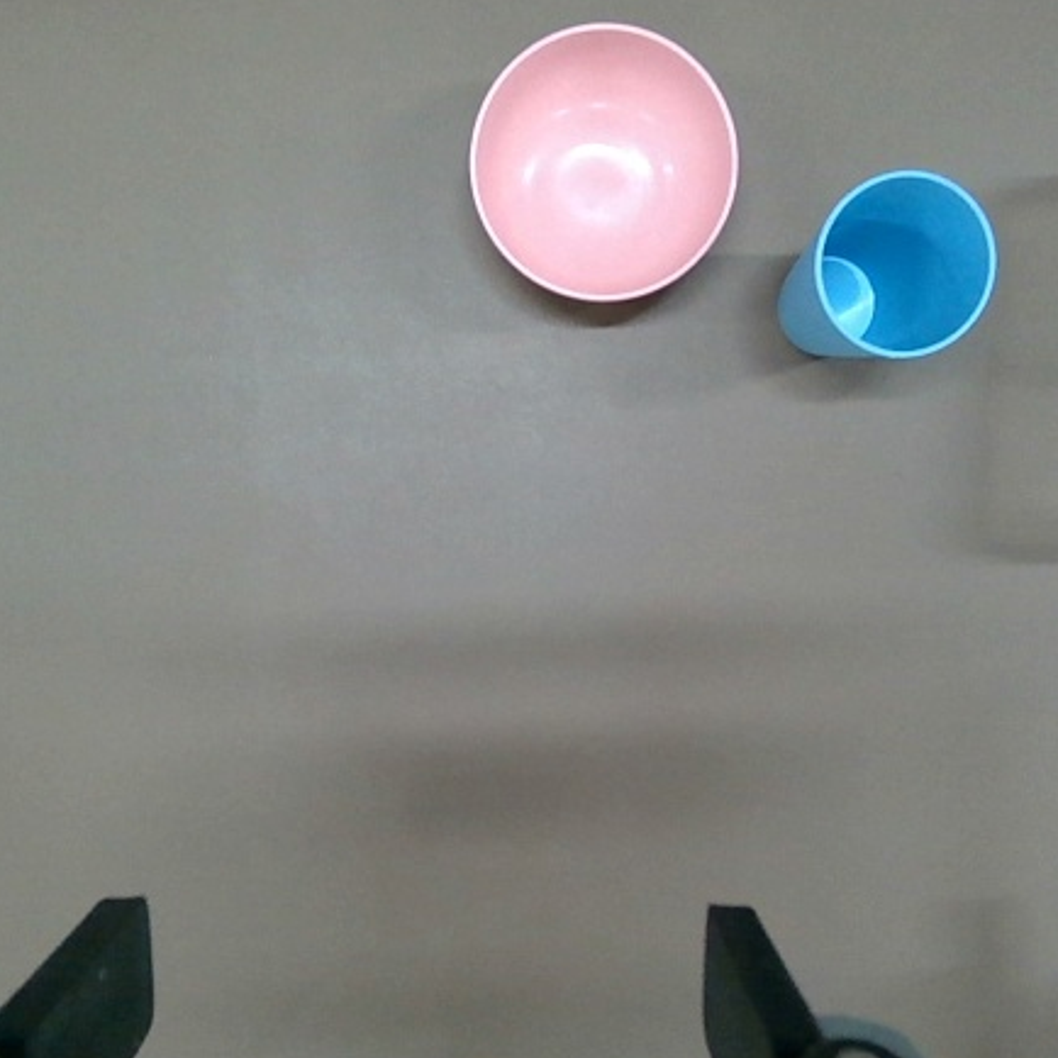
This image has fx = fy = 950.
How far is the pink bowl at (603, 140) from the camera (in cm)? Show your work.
Real size ≈ 13.5 cm
Opposite edges: (471, 163), (737, 163)
Size in the image = 737 − 471 = 266 px
Distance = focal length × real size / size in the image = 950 × 13.5 / 266 = 48.2 cm
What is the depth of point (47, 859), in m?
0.564
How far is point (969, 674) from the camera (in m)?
0.551
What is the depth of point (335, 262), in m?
0.528
